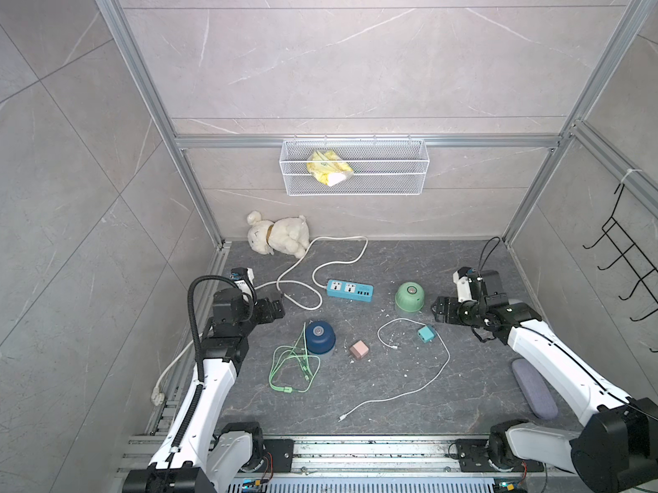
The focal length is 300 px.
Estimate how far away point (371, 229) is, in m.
1.237
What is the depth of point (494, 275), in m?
0.645
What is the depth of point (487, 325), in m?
0.596
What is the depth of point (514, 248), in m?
1.266
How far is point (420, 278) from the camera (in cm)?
111.2
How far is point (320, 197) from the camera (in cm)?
110.6
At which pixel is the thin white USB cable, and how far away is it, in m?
(442, 342), 0.945 m
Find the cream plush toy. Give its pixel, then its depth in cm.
(293, 232), 111.2 cm
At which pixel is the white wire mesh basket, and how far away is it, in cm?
(397, 163), 92.9 cm
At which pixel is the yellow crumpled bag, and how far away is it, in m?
(328, 167), 0.865 m
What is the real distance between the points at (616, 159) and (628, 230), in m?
0.177
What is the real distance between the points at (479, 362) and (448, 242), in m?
0.499
